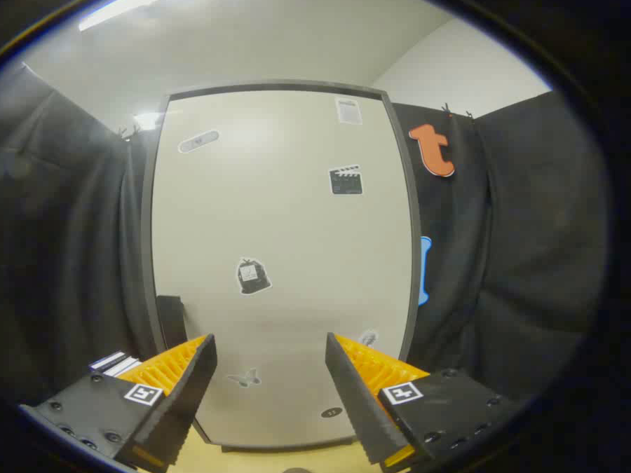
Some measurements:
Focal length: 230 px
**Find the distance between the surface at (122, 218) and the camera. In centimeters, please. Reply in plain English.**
Estimated at 73.0 centimetres.

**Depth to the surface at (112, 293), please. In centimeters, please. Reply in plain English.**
Somewhere near 62.2 centimetres.

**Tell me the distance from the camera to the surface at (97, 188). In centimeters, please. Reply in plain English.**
Estimated at 58.0 centimetres.

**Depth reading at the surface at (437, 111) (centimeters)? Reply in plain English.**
73.7 centimetres from the camera.

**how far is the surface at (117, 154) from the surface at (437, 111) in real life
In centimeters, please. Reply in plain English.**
143.7 centimetres

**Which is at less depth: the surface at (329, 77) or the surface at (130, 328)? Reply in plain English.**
The surface at (130, 328) is in front.

